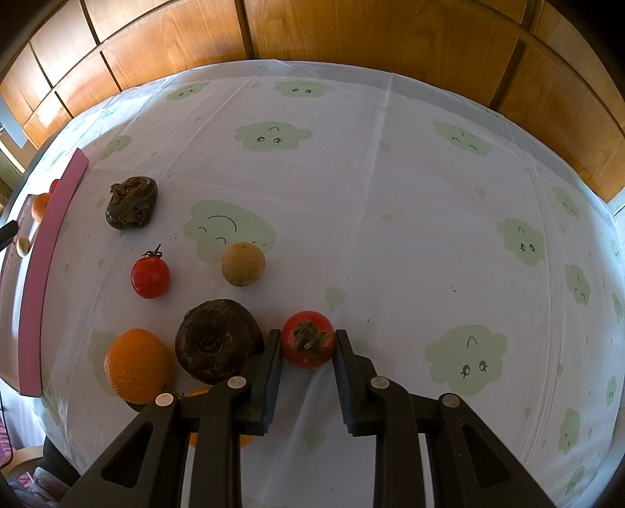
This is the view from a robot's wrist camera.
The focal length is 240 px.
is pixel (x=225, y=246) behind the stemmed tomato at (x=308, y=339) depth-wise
Yep.
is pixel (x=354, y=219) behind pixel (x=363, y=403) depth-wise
Yep.
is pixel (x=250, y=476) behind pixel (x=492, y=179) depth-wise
Nope.
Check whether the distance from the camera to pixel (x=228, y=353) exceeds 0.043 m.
Yep.
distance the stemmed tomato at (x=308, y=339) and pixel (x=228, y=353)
Roughly 0.036 m.
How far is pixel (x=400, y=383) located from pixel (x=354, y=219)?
approx 0.102 m
